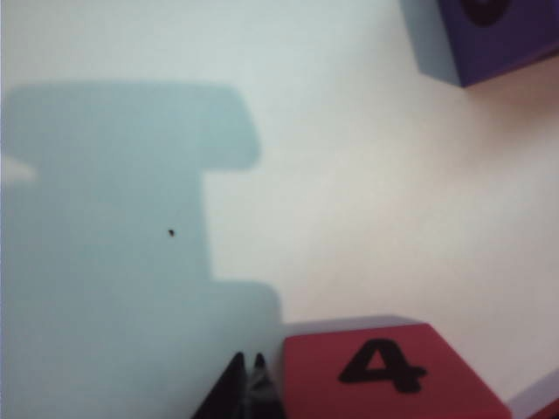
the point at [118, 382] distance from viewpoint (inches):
5.6
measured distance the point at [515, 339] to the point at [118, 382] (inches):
5.5
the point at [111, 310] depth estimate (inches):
5.5
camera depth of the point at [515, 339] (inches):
5.4
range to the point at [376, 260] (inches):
5.3
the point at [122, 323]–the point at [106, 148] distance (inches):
2.4
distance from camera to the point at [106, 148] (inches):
5.2
